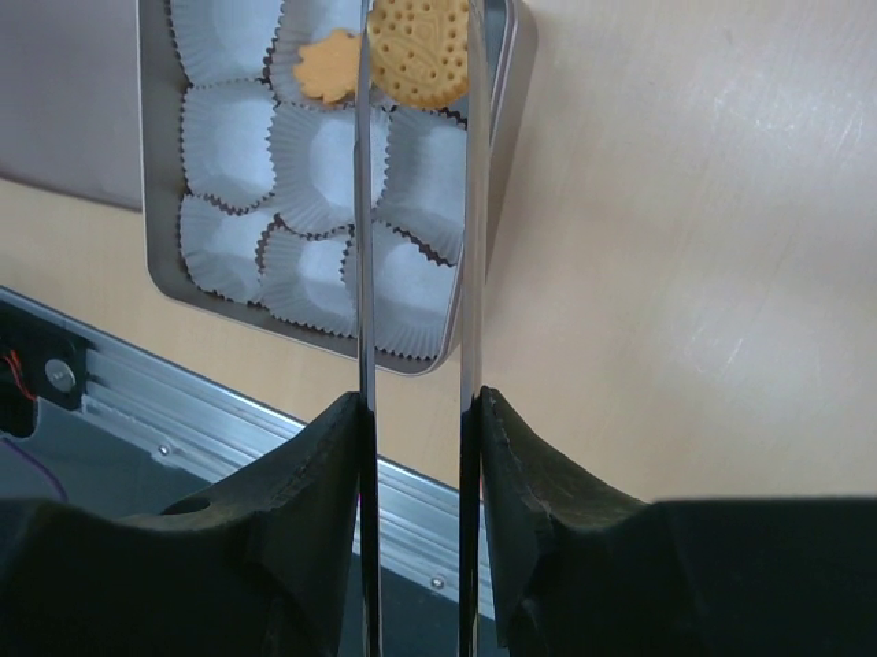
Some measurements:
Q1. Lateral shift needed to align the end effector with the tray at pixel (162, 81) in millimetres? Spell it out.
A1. one hundred thirty-six millimetres left

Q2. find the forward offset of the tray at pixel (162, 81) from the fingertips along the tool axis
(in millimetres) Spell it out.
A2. one hundred ninety-three millimetres

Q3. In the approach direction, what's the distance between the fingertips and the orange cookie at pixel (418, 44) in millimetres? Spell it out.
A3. sixty-five millimetres

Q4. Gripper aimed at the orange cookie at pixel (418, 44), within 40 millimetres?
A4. no

